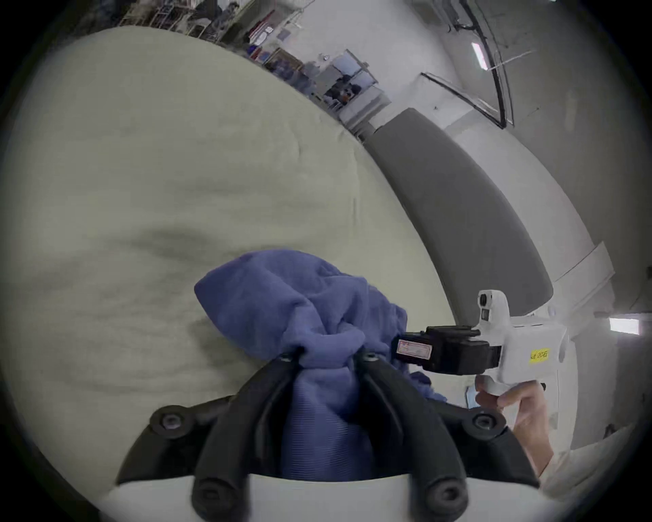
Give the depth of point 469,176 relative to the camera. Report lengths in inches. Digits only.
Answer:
29.4
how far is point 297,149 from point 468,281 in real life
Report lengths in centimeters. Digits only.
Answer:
84.6
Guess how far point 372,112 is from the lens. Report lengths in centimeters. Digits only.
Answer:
502.2
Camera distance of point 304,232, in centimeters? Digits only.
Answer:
25.0
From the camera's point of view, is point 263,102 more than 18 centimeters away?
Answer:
Yes.
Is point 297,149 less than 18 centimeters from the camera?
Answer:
No.
